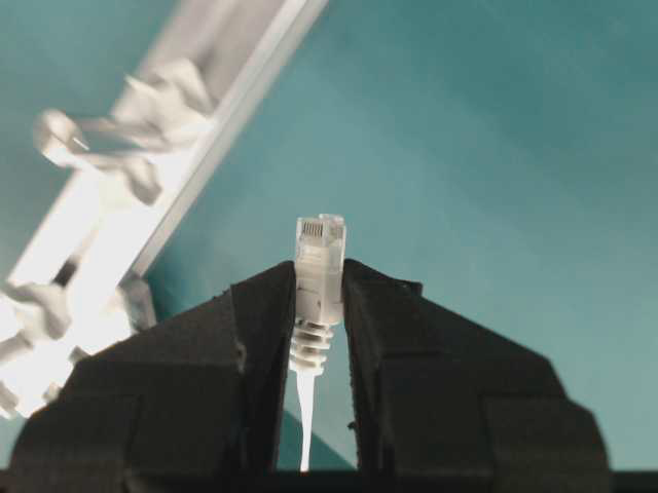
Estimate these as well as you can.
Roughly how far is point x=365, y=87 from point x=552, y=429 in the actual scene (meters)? It comes to 0.174 m.
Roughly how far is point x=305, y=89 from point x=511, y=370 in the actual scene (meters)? It comes to 0.169 m.
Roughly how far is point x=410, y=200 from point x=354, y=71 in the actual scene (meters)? It comes to 0.048 m.
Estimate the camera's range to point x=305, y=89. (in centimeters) 23.3 cm from the camera.
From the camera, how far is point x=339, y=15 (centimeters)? It's 22.8 cm away.
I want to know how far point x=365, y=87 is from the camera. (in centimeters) About 22.9 cm from the camera.
